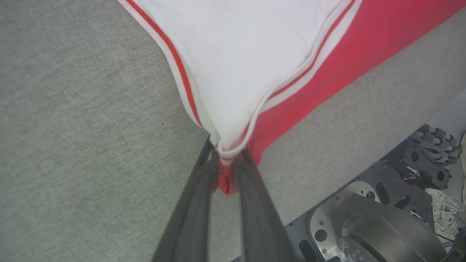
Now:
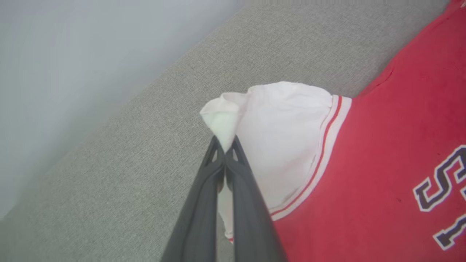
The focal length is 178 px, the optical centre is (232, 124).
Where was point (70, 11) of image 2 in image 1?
out of view
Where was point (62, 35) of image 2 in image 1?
out of view
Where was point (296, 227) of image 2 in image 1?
out of view
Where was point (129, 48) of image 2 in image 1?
out of view
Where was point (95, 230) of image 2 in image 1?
out of view
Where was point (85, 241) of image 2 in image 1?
out of view
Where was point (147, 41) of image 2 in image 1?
out of view
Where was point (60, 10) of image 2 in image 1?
out of view
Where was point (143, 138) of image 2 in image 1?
out of view
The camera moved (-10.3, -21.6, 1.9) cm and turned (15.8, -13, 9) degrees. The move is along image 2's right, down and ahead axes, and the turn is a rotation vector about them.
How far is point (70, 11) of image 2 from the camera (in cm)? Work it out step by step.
Same point in image 1: out of view, so can't triangulate
Estimated depth: about 23.5 cm
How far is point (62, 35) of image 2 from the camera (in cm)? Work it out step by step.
Same point in image 1: out of view, so can't triangulate
Estimated depth: about 24.9 cm
